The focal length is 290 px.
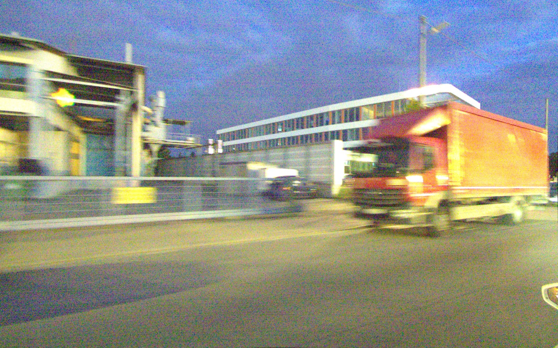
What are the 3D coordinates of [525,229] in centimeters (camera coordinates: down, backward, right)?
(165, -923, 789)

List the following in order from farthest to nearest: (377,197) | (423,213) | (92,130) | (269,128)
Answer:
(269,128) → (92,130) → (377,197) → (423,213)

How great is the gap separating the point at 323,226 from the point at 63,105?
67.6ft

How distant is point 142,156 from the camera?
2887 centimetres

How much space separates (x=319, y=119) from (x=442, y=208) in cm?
5448

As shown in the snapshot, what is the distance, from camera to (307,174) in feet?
73.2

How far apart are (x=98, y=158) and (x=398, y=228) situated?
29645 millimetres

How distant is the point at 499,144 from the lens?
31.0 feet

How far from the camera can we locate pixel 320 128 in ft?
198

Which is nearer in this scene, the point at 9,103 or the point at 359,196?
the point at 359,196

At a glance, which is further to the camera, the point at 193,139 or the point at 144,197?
the point at 193,139

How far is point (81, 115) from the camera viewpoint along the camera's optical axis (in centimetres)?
2528

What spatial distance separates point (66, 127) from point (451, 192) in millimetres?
26389

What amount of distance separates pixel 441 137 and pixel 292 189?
5.17 m

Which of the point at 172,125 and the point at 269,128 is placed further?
the point at 269,128

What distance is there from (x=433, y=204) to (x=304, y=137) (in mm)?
57076

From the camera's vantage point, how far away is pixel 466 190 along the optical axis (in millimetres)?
8208

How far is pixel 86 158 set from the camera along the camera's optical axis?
28.3 meters

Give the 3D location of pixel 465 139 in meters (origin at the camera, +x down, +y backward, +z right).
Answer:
(-1.02, -8.26, 5.32)

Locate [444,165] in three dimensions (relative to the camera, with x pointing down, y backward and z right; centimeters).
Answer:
(-29, -788, 450)

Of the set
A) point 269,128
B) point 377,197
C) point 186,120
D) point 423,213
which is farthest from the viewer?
point 269,128

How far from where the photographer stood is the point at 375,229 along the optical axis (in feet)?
29.4

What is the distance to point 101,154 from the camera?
28767 mm
